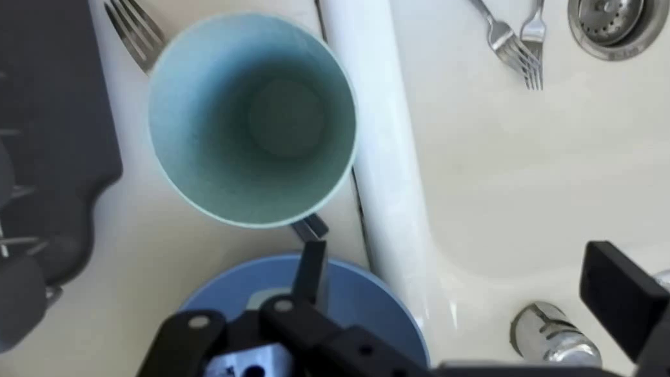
(1) Point to a steel fork, then give the depth in m.
Solution: column 147, row 51, 0.308 metres
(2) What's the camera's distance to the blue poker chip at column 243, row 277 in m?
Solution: No blue poker chip in this image.
(3) distance from camera to the point at column 146, row 327 in m?
Solution: Approximately 0.351 metres.
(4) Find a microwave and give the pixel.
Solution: No microwave visible.
